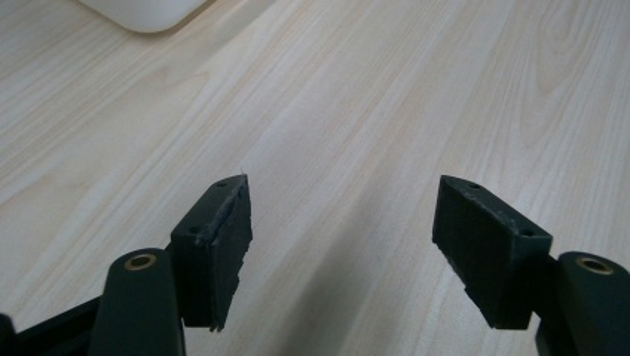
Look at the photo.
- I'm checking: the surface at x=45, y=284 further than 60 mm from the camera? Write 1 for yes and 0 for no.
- 1
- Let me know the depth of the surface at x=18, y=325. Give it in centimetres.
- 12.0 cm
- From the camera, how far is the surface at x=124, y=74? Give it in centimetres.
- 17.3 cm
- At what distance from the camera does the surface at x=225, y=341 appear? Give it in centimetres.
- 12.2 cm
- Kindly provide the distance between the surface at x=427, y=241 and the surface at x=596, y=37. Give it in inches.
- 7.5 in
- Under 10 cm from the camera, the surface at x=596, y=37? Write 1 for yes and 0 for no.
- 0
